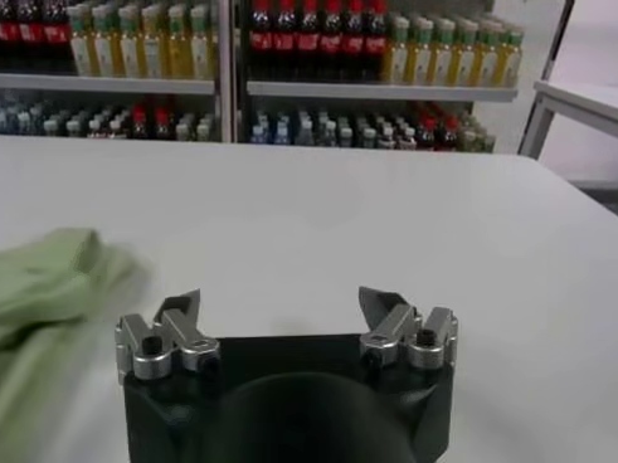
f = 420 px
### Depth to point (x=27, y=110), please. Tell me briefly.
Maybe 1.38 m.

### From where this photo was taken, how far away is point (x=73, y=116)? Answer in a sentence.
It's about 1.43 m away.

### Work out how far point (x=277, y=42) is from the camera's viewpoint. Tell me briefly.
Maybe 1.28 m.

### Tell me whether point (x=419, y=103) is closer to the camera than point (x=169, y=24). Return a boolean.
False

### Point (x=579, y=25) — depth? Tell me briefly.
About 1.84 m from the camera.

